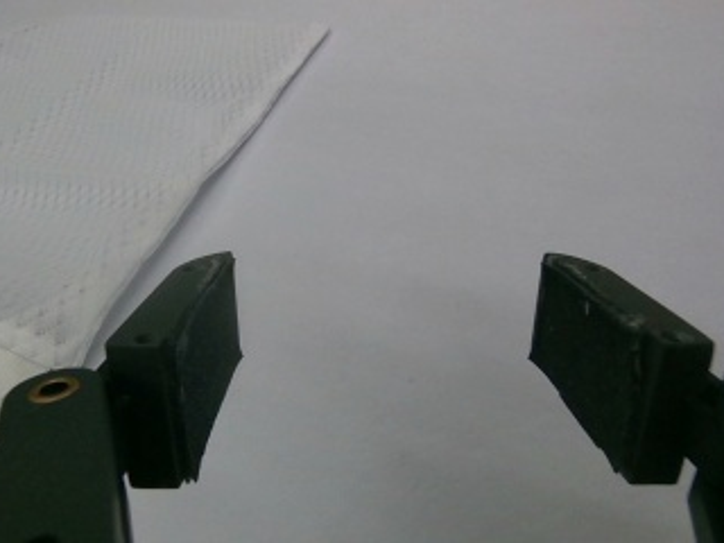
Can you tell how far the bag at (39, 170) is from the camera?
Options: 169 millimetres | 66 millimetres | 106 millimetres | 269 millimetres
269 millimetres
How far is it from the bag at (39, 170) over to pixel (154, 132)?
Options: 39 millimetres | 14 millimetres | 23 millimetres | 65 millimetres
65 millimetres
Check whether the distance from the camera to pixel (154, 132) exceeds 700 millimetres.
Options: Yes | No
No
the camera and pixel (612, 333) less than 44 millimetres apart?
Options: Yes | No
No
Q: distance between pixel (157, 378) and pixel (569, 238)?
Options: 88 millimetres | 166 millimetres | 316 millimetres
166 millimetres
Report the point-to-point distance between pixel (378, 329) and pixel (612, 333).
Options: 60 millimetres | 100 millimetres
100 millimetres
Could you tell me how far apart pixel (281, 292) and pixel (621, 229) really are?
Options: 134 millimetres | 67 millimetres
134 millimetres
